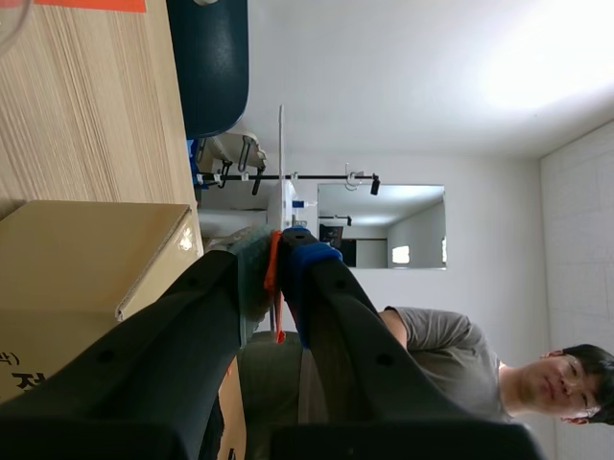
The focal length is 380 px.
Query: Distance of the person at pixel x=432, y=346 relative to the surface at x=293, y=123?
1. 159 cm
2. 339 cm
Result: 1
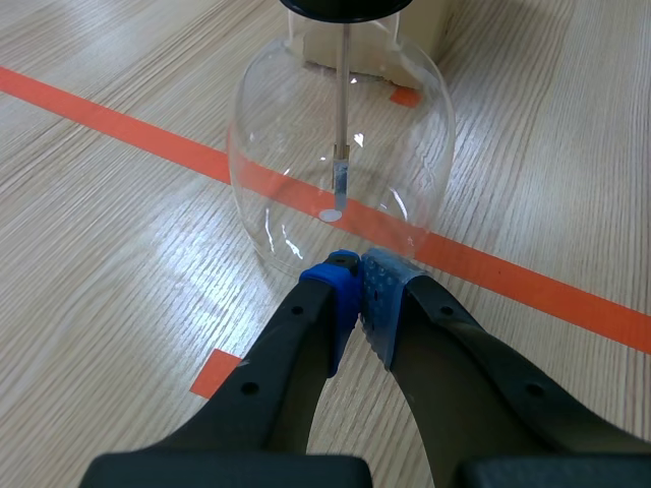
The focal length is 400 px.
Query: Distance of the surface at x=459, y=54 relative to the surface at x=178, y=141?
1. 204 cm
2. 45 cm
3. 96 cm
4. 21 cm
Result: 4
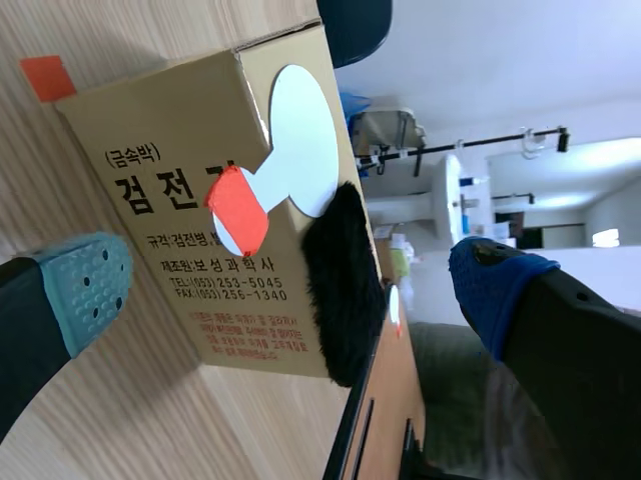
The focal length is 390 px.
Query: Distance of the paddle at pixel x=300, y=140 relative to the box at pixel x=161, y=240?
1. 5 cm
2. 6 cm
3. 9 cm
4. 13 cm
Result: 3
